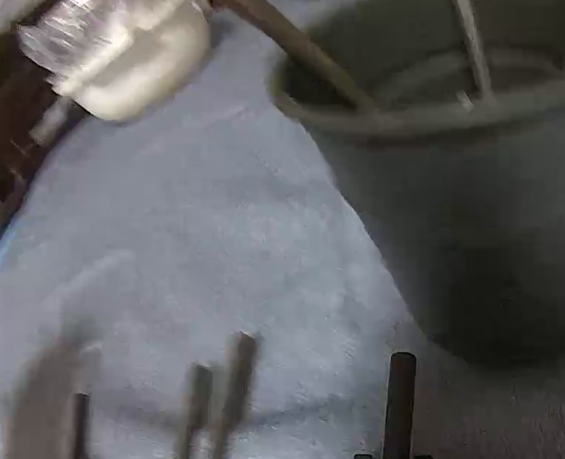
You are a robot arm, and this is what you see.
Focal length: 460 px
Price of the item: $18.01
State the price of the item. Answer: The price of the item is $18.01.
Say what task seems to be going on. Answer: Putting long thin items into a container, or taking them out.
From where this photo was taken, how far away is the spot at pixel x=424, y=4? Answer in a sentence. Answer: From the lens, the spot at pixel x=424, y=4 is about 114 mm away.
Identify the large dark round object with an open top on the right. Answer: A dark grey cup-like container
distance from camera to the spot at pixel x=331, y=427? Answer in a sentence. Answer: From the look of it, the spot at pixel x=331, y=427 is 145 mm from the camera.
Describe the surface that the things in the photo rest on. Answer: They rest on a pale bluish-grey surface that looks like cloth.
